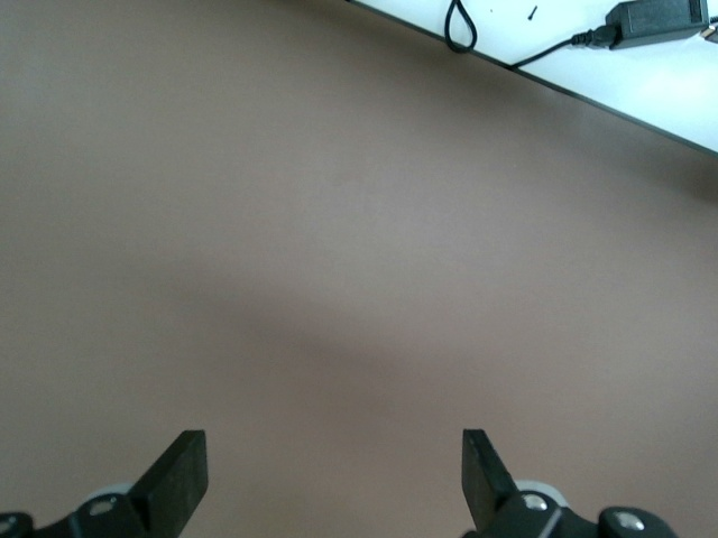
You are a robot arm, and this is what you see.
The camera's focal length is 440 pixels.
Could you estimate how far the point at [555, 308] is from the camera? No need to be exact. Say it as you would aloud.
Fifty-five centimetres.
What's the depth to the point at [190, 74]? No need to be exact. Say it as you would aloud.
Fifty-three centimetres.
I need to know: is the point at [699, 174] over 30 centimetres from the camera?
Yes.
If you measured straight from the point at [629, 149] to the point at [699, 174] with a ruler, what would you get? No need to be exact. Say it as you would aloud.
Ten centimetres.
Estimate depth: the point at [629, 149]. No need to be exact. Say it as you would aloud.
Fifty-five centimetres.
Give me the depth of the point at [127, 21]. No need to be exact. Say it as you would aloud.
Fifty-three centimetres.
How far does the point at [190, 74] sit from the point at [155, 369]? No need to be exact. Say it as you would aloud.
Thirty-seven centimetres.
